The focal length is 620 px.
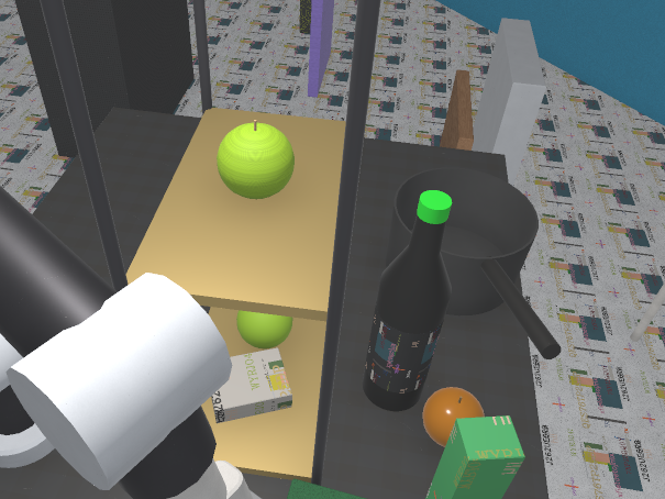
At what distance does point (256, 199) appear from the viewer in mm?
584

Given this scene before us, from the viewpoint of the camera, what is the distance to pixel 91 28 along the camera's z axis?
7.360ft

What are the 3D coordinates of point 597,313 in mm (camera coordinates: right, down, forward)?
(926, 226, 2211)

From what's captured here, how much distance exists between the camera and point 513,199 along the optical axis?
926 mm

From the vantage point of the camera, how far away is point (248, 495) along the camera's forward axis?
41.9 centimetres

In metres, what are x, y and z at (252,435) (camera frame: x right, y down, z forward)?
(-0.093, 0.215, 0.708)

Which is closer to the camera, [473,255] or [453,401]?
[453,401]

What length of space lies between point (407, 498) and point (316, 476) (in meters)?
0.106

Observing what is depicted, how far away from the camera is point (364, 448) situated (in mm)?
720

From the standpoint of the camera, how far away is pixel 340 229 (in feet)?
1.380

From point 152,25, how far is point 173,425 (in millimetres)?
2566

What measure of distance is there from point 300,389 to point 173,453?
16.90 inches

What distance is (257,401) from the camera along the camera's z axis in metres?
0.709

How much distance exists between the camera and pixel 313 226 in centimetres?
56.0

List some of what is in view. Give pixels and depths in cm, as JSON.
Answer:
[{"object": "box", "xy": [253, 387], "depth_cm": 72.2}, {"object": "pot", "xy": [477, 232], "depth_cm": 100.6}, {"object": "bottle", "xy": [409, 311], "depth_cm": 63.6}]

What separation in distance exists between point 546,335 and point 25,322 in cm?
53.5
